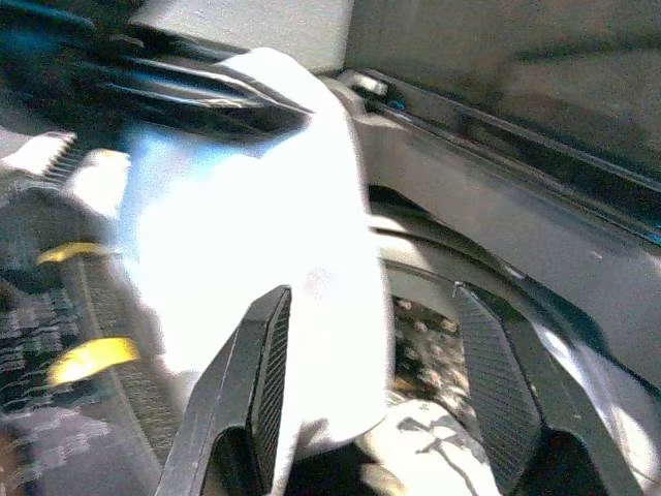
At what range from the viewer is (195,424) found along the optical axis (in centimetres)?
6.8

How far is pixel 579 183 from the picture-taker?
29.0 cm

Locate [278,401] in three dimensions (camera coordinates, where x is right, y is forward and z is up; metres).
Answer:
(-0.011, 0.087, -0.033)

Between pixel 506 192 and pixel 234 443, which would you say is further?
pixel 506 192

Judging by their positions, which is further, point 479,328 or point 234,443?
point 479,328

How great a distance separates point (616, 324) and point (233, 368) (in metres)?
0.30

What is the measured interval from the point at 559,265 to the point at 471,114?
14.5 centimetres

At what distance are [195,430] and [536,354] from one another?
0.198 feet

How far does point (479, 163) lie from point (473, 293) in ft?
0.84

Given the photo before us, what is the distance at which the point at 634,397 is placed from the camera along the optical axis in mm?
281

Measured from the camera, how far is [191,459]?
0.06m

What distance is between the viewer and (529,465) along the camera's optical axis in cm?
7.0

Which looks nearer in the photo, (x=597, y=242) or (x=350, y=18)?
(x=597, y=242)

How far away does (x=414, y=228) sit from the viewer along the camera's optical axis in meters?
0.45

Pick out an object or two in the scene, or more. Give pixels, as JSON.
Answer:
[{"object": "drum", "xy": [422, 347]}, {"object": "garment", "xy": [257, 217]}]

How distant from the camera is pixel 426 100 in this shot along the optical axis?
0.40 meters

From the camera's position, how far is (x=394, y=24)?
0.40 meters

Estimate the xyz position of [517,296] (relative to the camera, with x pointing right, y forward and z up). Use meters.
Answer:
(0.167, 0.372, -0.047)
